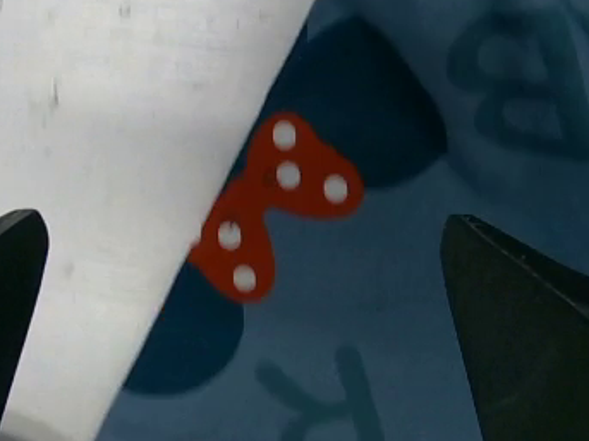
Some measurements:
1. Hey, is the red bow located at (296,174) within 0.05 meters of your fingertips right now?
Nope.
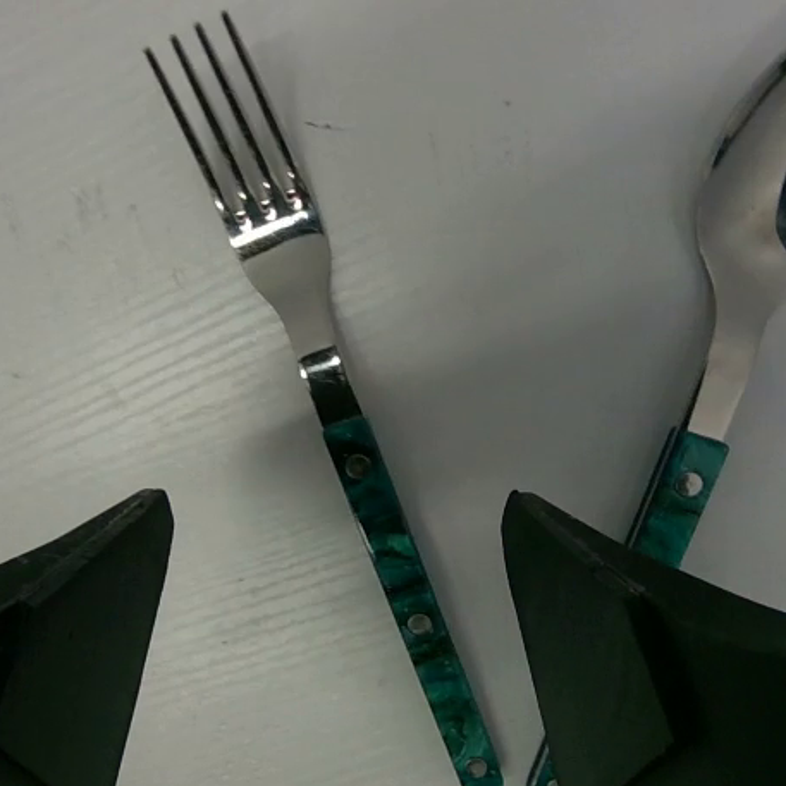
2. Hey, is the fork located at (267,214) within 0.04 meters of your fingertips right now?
Nope.
